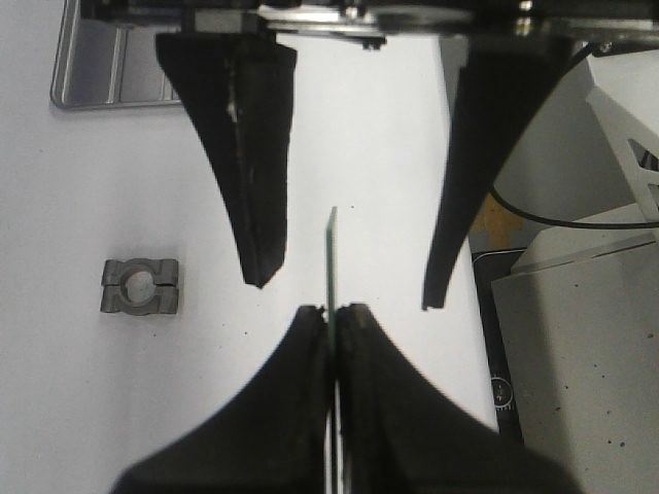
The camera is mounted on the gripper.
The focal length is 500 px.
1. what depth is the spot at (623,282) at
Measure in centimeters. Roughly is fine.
roughly 62 cm
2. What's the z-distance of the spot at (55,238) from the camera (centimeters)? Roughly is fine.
roughly 39 cm
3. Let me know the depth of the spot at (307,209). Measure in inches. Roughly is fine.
roughly 15 in
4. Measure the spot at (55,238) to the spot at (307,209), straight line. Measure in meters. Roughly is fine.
roughly 0.19 m
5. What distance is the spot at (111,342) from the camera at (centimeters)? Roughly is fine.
roughly 36 cm
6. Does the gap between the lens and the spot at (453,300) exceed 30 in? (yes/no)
no
